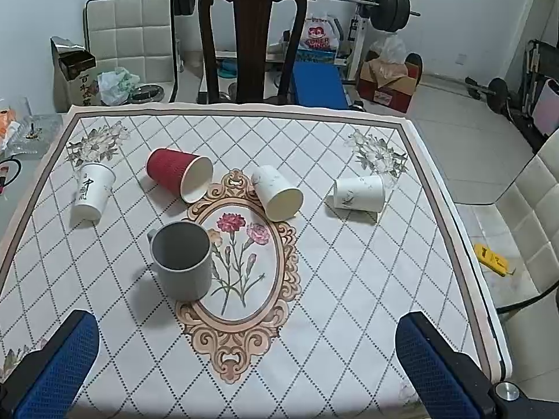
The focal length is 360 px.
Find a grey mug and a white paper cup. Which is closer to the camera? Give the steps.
Grey mug: pixel (179, 248), depth ≈ 51.6 cm
White paper cup: pixel (282, 201), depth ≈ 62.3 cm
Compare the depths: 51.6 < 62.3
Closer to the camera: grey mug
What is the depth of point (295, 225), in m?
0.648
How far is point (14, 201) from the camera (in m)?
0.662
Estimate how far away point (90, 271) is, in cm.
56.5
